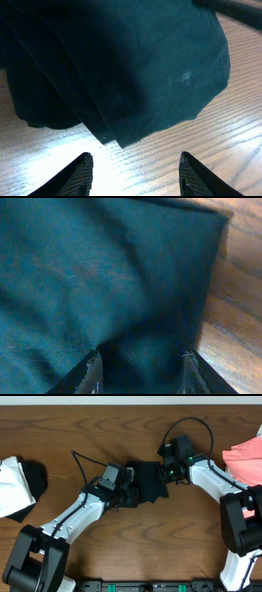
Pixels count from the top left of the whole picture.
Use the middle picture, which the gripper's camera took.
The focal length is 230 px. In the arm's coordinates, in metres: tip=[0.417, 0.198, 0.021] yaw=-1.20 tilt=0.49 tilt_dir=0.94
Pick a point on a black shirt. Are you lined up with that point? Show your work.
Black shirt: at (62, 266)
Where the gripper would land: (154, 353)
Offset right in the image ≈ -0.052 m
Offset up in the image ≈ 0.046 m
Image right, in the arm's axes = (cos(yaw), sin(yaw)) = (cos(-1.20), sin(-1.20)) = (0.362, -0.932)
Image up, in the arm's axes = (-sin(yaw), cos(yaw)) = (0.932, 0.362)
Move = offset right × image right + offset up × image up = -0.052 × (0.362, -0.932) + 0.046 × (0.932, 0.362) = (0.024, 0.065) m
Goal = tip + move = (0.417, 0.198) + (0.024, 0.065) = (0.441, 0.263) m
Length of the move = √(0.024² + 0.065²) = 0.069 m
Lined up (within 0.02 m)? 0.069 ≥ 0.02, so no
